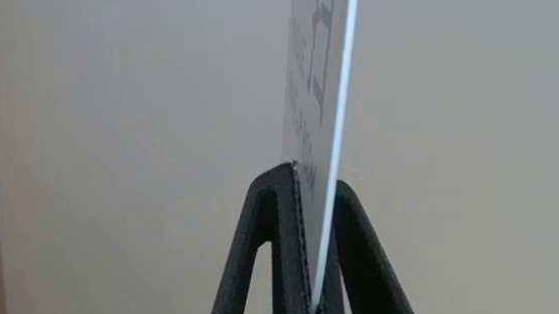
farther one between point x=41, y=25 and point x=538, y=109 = point x=41, y=25
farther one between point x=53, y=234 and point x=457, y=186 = point x=53, y=234
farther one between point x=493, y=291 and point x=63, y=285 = point x=63, y=285
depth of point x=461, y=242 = 19.7 inches
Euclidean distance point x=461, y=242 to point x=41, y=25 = 18.4 inches
